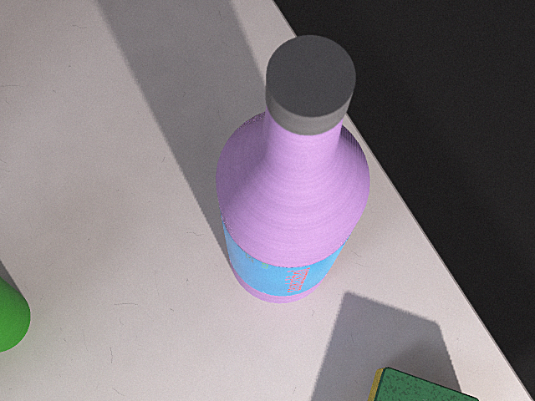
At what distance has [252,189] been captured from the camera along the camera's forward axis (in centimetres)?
31.1

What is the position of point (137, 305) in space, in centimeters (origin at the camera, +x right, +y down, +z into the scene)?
(-9.5, 7.7, 51.1)

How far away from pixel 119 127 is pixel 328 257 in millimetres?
243

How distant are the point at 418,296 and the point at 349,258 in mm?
58

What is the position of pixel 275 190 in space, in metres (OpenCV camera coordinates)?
(0.003, -0.004, 0.300)

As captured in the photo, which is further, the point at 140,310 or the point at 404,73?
the point at 404,73

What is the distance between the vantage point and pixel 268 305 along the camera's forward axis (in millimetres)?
513

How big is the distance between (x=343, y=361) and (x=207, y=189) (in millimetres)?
163

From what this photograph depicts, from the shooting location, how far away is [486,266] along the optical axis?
4.788 ft

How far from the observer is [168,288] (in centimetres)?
51.5

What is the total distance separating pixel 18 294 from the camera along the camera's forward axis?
0.49m

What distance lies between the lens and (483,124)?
154.5cm

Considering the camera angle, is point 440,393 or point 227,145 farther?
point 440,393

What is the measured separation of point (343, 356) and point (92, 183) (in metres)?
0.23

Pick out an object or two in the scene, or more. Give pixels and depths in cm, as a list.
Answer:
- bottle (293,175): 28.8 cm

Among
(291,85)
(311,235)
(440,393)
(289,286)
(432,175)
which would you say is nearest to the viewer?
(291,85)

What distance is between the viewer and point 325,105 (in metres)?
0.23

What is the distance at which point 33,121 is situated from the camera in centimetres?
54.8
